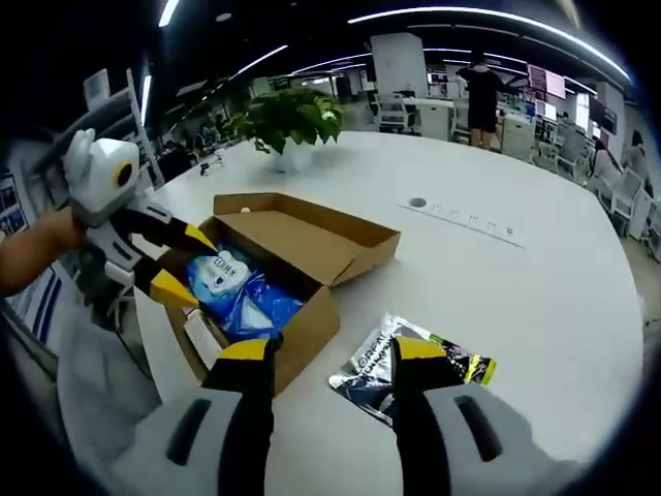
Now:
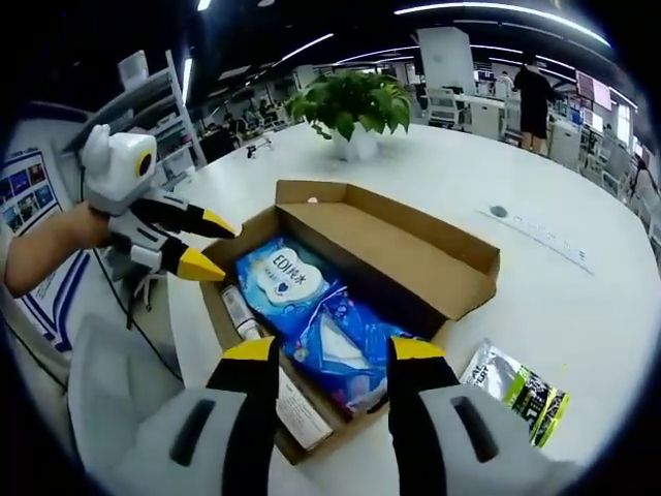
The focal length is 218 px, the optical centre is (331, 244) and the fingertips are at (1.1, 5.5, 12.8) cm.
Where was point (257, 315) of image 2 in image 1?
[201, 305]
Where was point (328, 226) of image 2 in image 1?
[253, 230]
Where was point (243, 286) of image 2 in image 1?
[192, 285]
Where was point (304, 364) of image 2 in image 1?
[227, 331]
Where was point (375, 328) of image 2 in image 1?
[280, 301]
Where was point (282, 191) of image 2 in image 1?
[218, 204]
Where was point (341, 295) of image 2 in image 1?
[260, 281]
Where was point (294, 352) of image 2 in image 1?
[223, 325]
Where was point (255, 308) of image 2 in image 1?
[200, 300]
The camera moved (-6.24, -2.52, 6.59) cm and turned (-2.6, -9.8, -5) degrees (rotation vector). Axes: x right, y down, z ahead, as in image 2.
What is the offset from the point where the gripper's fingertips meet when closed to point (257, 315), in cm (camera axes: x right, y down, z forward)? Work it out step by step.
Same point in image 1: (201, 305)
Lens distortion: too large to triangulate
Estimated depth: about 25.9 cm
Right of the camera: about -9.5 cm
Down from the camera: about 9.2 cm
From the fingertips = (right, down, depth) - fingertips = (-9.5, 9.2, 25.9) - (1.1, 5.5, 12.8) = (-10.6, 3.7, 13.1) cm
Would closing now pinch that exact spot? no
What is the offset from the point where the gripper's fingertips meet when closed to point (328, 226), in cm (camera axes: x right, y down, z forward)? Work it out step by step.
Same point in image 1: (253, 230)
Lens distortion: too large to triangulate
Estimated depth: about 27.5 cm
Right of the camera = (x - centre x) * depth / focal length = (328 - 331) * 27.5 / 218 = -0.4 cm
Down from the camera = (y - centre y) * depth / focal length = (226 - 244) * 27.5 / 218 = -2.3 cm
From the fingertips = (right, down, depth) - fingertips = (-0.4, -2.3, 27.5) - (1.1, 5.5, 12.8) = (-1.5, -7.8, 14.7) cm
Would closing now pinch that exact spot? no
